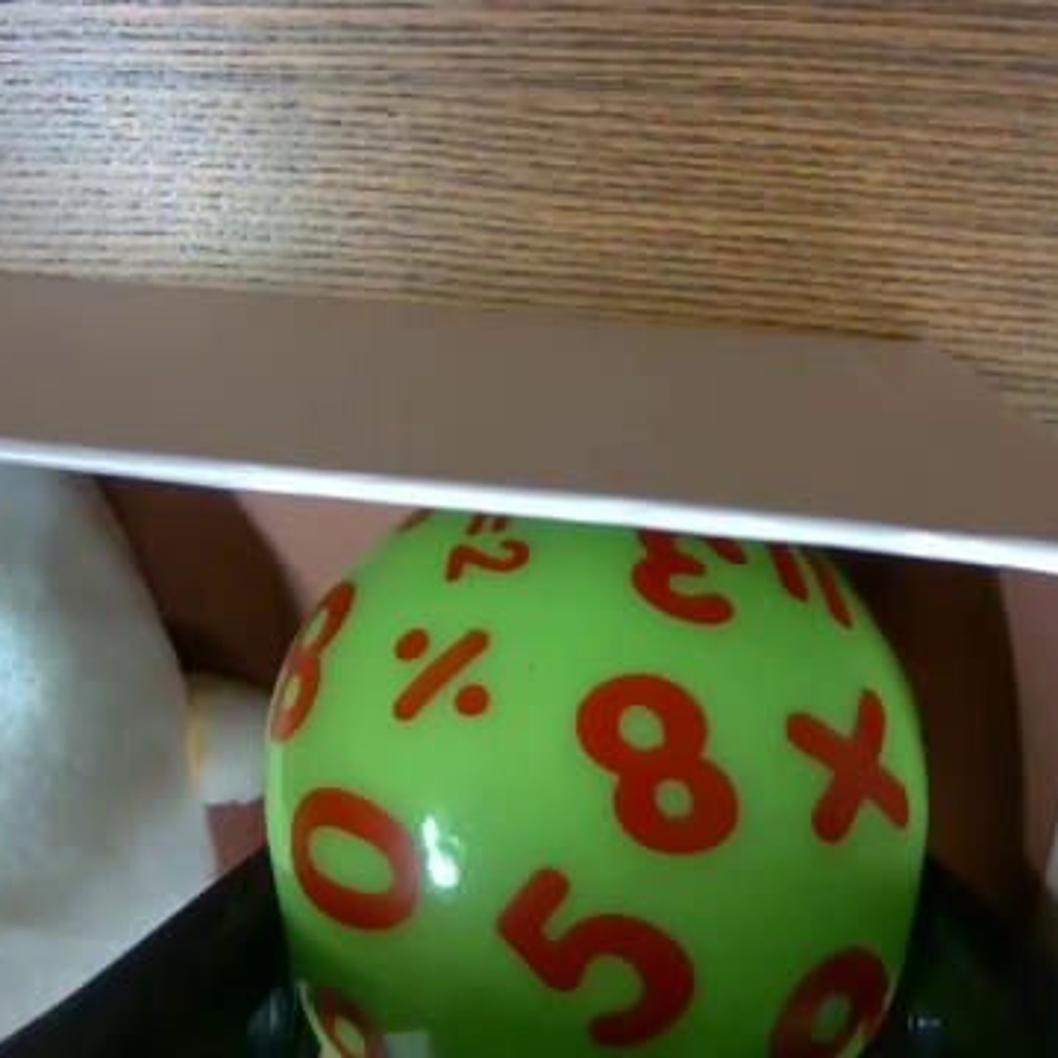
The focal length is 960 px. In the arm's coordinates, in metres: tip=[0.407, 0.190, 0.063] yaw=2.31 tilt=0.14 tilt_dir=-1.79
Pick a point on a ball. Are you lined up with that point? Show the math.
Ball: at (595, 780)
Where the gripper would land: (651, 594)
Error right in the image ≈ 0.000 m
Error up in the image ≈ 0.023 m, ignoring height (the point only appears below the landing spot because of the viewpoint)
Image right, in the arm's axes = (cos(yaw), sin(yaw)) = (cos(2.31), sin(2.31)) = (-0.674, 0.739)
Image up, in the arm's axes = (-sin(yaw), cos(yaw)) = (-0.739, -0.674)
Move = error right · image right + error up · image up = 0.000 · (-0.674, 0.739) + 0.023 · (-0.739, -0.674) = (-0.017, -0.016) m
Goal = tip + move = (0.407, 0.190) + (-0.017, -0.016) = (0.390, 0.174) m
Length of the move = √((-0.017)² + (-0.016)²) = 0.023 m
Lined up (within 0.02 m)? 0.023 ≥ 0.02, so no
